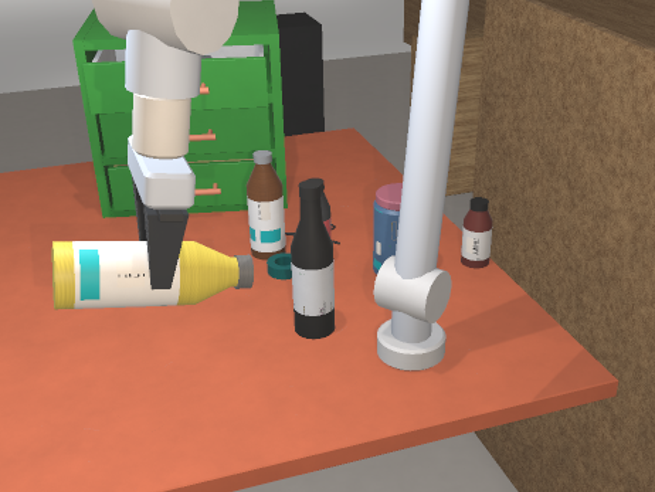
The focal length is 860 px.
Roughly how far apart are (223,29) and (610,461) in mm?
1471

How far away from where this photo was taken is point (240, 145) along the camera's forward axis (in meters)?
1.58

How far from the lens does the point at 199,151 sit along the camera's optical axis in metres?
1.57

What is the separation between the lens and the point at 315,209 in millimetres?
1175

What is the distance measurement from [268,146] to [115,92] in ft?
0.94

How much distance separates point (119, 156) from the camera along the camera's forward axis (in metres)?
1.57

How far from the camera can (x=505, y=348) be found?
122.1 centimetres

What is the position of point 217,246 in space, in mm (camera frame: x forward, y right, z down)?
(1522, -192, 1)

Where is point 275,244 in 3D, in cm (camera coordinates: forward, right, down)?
(146.2, -8.7, -0.2)

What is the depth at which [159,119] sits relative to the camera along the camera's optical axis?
26.43 inches

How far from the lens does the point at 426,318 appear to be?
1.13 m

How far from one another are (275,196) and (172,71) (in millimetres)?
773

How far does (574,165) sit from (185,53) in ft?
4.18

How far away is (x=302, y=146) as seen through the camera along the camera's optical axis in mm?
1942

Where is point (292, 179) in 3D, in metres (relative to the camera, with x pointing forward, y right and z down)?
(1.779, -0.071, -0.136)

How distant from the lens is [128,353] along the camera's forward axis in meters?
1.23
